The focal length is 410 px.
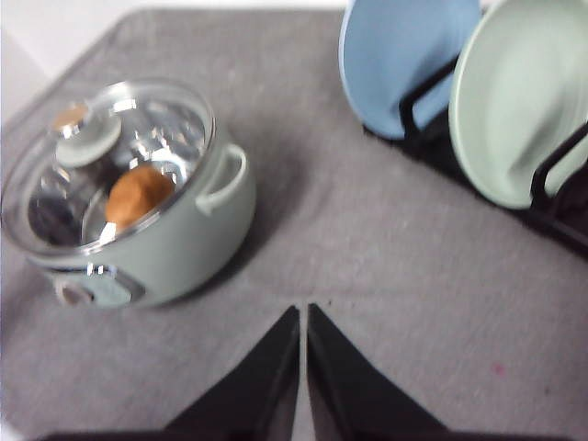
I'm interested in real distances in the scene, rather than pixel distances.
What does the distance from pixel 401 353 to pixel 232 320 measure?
0.176 metres

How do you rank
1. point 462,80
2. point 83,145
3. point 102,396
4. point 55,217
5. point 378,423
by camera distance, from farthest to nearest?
point 55,217, point 102,396, point 83,145, point 462,80, point 378,423

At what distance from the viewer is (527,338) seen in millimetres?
358

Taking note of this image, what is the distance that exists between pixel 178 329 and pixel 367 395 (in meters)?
0.411

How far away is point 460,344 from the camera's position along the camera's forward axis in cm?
37.0

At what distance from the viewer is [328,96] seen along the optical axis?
2.002ft

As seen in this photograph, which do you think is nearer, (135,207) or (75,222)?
(135,207)

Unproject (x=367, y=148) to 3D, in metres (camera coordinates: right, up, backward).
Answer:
(0.084, 0.091, -0.532)

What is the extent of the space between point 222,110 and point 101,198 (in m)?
0.230

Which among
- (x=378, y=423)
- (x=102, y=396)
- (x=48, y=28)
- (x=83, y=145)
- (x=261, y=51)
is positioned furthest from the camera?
(x=48, y=28)

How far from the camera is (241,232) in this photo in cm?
45.7

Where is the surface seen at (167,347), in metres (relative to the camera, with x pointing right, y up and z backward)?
(-0.142, -0.136, -0.442)

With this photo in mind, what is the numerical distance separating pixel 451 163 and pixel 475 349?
0.655 feet

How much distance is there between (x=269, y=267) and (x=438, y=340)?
191mm

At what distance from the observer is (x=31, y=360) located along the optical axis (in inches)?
18.95

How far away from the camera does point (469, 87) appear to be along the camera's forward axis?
35.7 centimetres

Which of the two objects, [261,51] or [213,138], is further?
[261,51]

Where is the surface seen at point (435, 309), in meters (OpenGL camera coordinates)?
(0.126, -0.085, -0.394)

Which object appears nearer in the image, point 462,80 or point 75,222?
point 462,80

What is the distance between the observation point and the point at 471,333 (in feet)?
1.222

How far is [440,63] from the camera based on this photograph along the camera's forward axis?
1.639 ft

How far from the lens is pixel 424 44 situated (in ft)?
1.596
